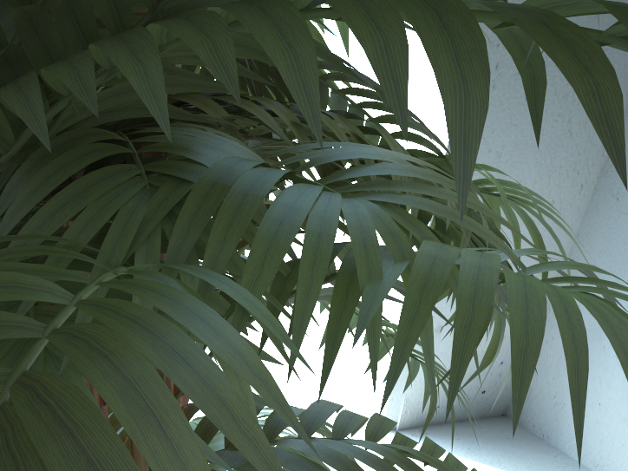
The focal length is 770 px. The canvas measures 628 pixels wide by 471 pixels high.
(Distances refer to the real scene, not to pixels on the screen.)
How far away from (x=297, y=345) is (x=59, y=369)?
0.31ft

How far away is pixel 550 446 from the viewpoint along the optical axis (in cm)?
229

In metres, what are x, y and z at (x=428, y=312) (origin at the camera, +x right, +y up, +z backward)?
(0.04, -0.03, -0.27)

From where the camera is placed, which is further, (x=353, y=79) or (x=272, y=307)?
(x=353, y=79)

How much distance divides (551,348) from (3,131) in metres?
2.15

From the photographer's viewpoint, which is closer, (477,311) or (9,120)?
(477,311)

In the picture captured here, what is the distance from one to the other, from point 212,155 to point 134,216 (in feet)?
0.18

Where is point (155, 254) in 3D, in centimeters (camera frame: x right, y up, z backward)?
(-6, -1, -30)

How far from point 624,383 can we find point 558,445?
1.41ft

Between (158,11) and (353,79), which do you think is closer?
(158,11)

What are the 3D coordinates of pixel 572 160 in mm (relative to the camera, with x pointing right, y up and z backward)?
(648, 189, -1911)

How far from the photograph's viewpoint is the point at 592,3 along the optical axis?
191 mm

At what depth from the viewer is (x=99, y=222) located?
296 millimetres

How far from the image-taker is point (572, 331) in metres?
0.25

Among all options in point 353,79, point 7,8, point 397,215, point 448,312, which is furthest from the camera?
point 448,312

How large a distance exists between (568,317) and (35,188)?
0.21 meters

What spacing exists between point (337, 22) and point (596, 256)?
1.53 metres

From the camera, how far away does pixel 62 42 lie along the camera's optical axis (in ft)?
0.98

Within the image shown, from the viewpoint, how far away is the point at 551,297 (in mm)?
268

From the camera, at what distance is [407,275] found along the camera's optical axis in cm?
29

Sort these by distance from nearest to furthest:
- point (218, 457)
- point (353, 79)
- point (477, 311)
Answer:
point (477, 311), point (218, 457), point (353, 79)

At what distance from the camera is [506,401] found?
255 cm

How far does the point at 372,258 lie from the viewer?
281 mm
